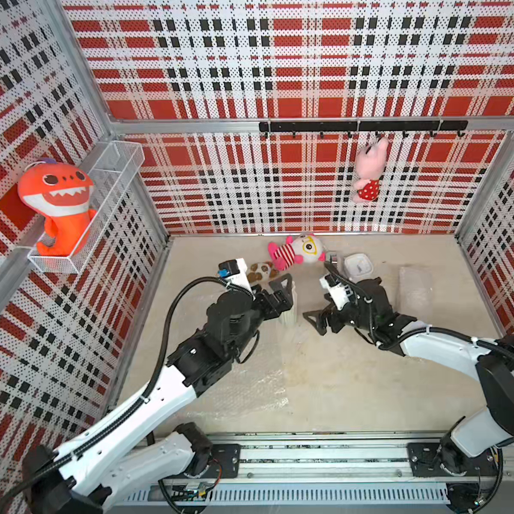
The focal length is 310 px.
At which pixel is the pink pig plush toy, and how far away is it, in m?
(371, 161), 0.926 m
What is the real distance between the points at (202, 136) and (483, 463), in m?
1.149
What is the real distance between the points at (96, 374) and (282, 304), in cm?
62.8
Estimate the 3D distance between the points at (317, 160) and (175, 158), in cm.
46.1
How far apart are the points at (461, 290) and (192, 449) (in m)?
0.930
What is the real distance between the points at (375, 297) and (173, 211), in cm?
87.1
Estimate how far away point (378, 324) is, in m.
0.687
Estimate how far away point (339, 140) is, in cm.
97.9
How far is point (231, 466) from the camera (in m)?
0.740
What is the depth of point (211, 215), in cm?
122.0
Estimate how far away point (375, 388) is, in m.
0.867
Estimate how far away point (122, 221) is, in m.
1.015
